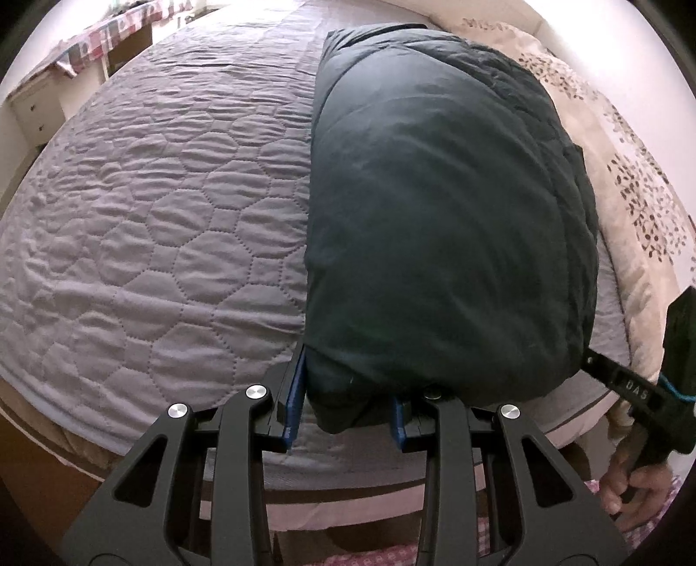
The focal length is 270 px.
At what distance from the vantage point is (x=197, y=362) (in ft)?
0.430

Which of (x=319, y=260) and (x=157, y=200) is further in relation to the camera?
(x=157, y=200)

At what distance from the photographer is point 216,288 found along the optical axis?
15.2cm

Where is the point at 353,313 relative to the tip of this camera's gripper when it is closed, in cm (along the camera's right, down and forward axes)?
(0.3, -2.3, -4.5)

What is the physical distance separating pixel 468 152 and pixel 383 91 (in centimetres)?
5.4

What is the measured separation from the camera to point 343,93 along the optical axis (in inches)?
4.88

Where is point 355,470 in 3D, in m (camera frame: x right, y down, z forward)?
(0.006, 0.117, 0.131)

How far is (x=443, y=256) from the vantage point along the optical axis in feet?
0.262

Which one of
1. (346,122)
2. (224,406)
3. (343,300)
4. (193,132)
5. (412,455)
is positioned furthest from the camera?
(193,132)

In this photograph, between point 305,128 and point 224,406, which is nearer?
point 224,406

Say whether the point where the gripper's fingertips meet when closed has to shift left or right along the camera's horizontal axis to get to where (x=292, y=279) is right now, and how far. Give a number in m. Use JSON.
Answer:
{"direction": "left", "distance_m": 0.034}

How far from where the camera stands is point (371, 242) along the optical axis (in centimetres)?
8.6

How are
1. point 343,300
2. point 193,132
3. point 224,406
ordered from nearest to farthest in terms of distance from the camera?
point 224,406 < point 343,300 < point 193,132

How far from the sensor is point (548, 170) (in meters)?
0.088

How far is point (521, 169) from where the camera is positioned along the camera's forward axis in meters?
0.084

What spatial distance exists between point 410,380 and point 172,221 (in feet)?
0.603

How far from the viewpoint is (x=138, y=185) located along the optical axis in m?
0.161

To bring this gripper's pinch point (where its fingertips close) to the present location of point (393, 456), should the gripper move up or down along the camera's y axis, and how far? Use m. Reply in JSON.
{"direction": "down", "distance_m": 0.079}

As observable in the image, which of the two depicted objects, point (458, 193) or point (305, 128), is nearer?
point (458, 193)

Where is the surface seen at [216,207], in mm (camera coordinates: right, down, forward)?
(-95, -52, 174)

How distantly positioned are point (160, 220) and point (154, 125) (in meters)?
0.139

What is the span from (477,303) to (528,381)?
53 mm

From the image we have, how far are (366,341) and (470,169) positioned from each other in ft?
0.232

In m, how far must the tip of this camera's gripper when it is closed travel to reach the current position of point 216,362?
0.076

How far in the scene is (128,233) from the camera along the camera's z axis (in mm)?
146

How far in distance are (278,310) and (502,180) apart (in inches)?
5.42

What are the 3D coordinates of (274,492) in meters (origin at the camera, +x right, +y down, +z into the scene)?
(-0.043, 0.127, 0.115)
